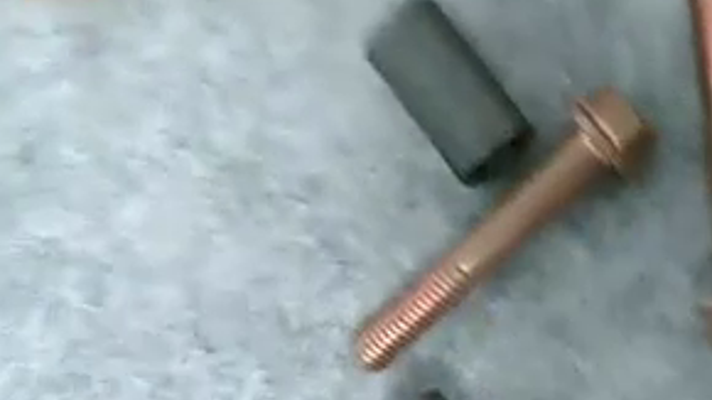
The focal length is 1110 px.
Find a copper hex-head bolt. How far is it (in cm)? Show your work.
Position in the image: (610, 143)
Endpoints: (387, 365), (634, 109)
Apparent span = sqrt((634 - 387)^2 + (365 - 109)^2) = 356 px
True span: about 6.0 cm
Depth = focal length * true span / apparent span = 1110 * 6.0 / 356 = 18.7 cm
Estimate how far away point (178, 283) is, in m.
0.21
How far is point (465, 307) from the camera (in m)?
0.20
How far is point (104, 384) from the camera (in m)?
0.21
